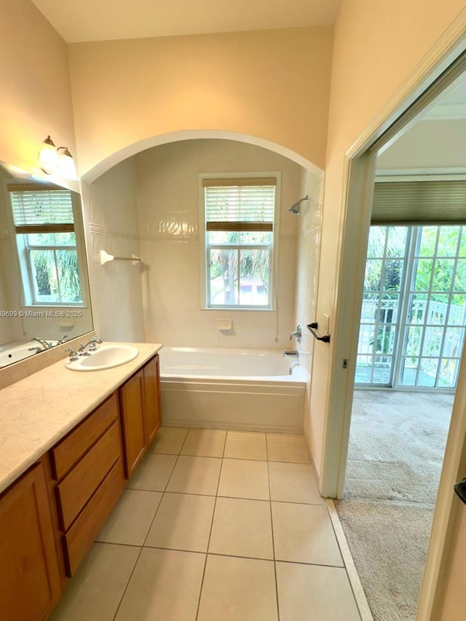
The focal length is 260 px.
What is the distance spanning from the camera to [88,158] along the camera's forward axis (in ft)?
6.34

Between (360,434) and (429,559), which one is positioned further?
(360,434)

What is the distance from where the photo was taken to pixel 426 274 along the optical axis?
2.91 meters

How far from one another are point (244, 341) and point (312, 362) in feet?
4.29

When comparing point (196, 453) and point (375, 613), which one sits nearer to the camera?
point (375, 613)

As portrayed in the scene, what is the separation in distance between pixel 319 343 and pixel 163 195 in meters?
2.46

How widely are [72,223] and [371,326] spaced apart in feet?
10.3

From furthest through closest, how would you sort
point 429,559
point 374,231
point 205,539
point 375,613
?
point 374,231 > point 205,539 > point 375,613 > point 429,559

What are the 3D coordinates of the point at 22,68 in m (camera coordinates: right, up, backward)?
(-1.21, 1.38, -1.50)

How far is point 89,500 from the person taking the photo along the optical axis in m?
1.23

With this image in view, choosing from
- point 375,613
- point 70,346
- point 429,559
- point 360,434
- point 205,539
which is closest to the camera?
point 429,559

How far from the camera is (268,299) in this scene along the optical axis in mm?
3217

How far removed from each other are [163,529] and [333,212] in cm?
210

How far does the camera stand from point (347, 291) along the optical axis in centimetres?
145

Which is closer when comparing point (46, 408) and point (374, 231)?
point (46, 408)

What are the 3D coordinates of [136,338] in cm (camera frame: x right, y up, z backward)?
(-113, -33, -307)

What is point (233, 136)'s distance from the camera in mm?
1856

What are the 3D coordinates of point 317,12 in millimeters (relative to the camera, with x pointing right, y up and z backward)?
(504, 1777, -1604)

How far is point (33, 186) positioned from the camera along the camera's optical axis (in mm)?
1582

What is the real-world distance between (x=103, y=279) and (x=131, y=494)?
66.5 inches

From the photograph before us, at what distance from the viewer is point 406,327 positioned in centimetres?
302

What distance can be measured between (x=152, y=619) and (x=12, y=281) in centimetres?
175

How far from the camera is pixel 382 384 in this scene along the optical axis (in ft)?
10.4
